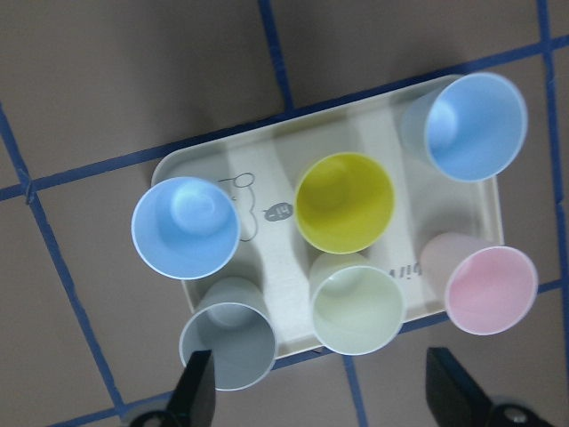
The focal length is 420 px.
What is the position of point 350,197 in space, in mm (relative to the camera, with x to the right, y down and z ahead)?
(50, -13, 356)

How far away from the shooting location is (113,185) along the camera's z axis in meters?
0.36

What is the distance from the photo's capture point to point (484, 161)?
31.8cm

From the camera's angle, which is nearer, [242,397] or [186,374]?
[186,374]

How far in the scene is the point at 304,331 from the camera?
1.350 feet

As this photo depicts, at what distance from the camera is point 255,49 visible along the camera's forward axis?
0.35m

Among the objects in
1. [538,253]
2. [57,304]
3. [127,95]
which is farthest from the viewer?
[538,253]

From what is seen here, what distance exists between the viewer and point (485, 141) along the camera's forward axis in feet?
1.07

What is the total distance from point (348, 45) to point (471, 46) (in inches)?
4.27

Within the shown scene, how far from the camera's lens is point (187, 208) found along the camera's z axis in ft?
1.17

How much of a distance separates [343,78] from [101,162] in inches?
8.68

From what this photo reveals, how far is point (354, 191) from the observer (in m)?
0.35

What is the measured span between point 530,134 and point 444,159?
0.11 metres

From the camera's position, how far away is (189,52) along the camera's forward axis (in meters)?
0.34

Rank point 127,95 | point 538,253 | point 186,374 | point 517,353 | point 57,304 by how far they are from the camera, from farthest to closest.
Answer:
point 517,353 > point 538,253 > point 57,304 > point 127,95 > point 186,374

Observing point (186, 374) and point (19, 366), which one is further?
point (19, 366)

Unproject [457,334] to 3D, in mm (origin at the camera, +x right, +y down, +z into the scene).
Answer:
(172, 127, 432)

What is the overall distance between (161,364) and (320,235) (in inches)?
8.56

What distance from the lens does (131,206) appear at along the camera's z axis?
37.2cm

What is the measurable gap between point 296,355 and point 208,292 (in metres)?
0.12

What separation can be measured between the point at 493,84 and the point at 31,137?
0.37m

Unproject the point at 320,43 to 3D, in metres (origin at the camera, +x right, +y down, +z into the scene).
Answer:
(0.024, -0.143, 0.349)

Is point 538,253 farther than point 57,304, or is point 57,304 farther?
point 538,253
